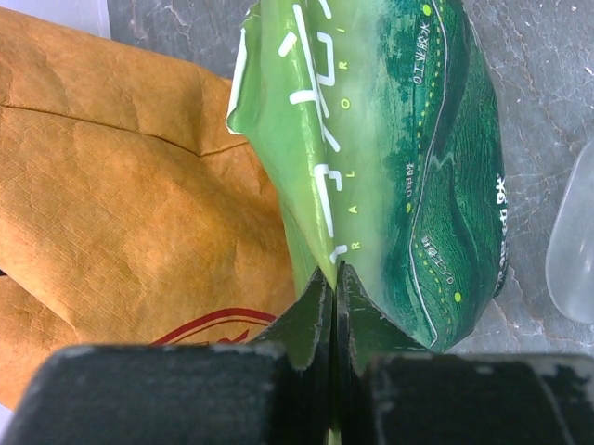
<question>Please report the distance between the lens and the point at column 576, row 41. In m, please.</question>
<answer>0.239 meters.</answer>
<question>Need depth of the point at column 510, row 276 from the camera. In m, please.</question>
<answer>0.279 meters.</answer>
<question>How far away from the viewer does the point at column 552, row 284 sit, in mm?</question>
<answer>220 millimeters.</answer>
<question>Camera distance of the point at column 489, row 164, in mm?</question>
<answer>234 millimeters.</answer>
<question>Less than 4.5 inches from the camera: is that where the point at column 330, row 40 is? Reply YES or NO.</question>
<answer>NO.</answer>
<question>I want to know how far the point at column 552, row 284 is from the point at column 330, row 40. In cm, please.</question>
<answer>18.6 centimeters.</answer>
